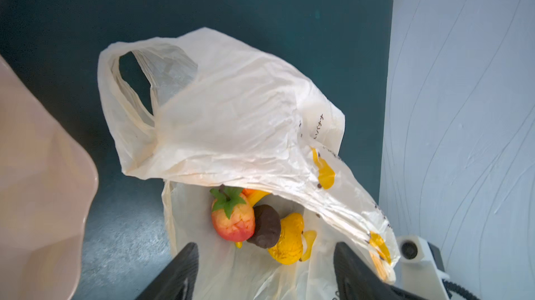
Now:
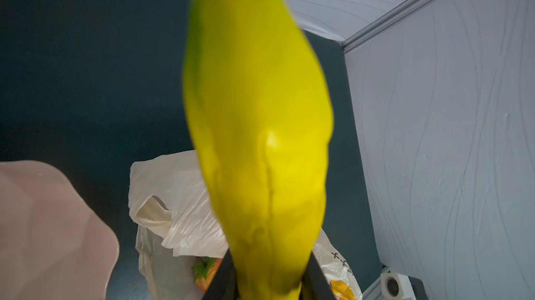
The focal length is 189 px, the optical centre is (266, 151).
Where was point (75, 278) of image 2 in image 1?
[43, 206]
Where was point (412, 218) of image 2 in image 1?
[424, 190]
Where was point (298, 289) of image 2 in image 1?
moved
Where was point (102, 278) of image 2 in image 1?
[79, 211]
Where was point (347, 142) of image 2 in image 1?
[375, 98]
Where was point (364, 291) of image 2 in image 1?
hidden
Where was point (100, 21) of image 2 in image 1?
out of view
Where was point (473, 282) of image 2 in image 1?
[470, 256]
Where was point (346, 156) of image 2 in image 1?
[370, 114]
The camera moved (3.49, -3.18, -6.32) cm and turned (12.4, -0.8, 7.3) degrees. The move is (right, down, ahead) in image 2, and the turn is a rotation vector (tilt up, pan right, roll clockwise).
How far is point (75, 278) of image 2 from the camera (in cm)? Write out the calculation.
Match in image 1: (43, 206)
Lens distortion: small, but non-square pixels can throw off triangulation
Depth by eye ≈ 21.3 cm
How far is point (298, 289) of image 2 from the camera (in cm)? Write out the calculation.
Match in image 1: it moved, so can't triangulate
Depth by eye ≈ 7.7 cm
